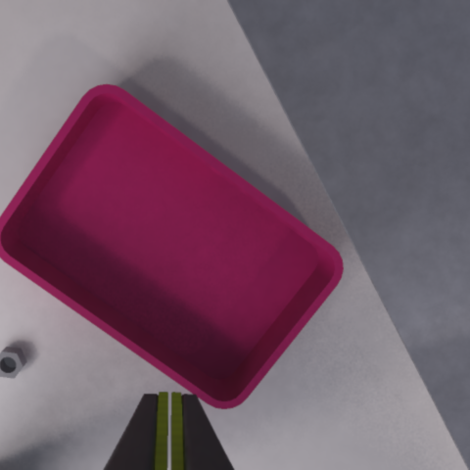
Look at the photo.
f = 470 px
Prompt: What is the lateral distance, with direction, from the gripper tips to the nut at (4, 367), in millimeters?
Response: That's 164 mm left.

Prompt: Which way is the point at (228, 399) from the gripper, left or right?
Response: Right, I think.

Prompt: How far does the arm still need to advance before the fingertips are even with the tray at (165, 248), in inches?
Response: 13.1 in in the pointing direction.

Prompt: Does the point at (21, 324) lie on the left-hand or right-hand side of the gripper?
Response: Easy: left.

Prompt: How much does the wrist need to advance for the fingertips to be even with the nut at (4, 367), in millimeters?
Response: Estimated 327 mm.

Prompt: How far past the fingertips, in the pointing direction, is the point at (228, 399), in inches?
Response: 11.3 in in the pointing direction.

